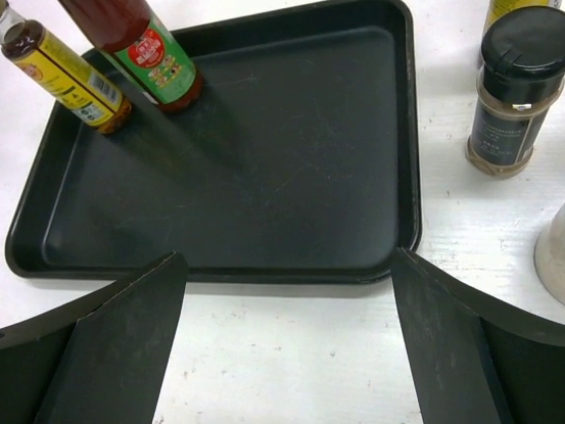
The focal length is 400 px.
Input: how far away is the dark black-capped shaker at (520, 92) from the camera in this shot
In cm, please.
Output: About 18.4 cm.
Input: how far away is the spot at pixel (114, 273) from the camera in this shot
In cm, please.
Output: About 31.3 cm.
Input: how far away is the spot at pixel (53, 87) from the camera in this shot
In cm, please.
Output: About 33.5 cm.
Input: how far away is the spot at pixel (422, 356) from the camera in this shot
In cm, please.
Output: About 11.2 cm.
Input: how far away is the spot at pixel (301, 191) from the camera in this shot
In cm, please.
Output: About 30.2 cm.
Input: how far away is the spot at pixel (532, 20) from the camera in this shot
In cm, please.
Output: About 17.6 cm.
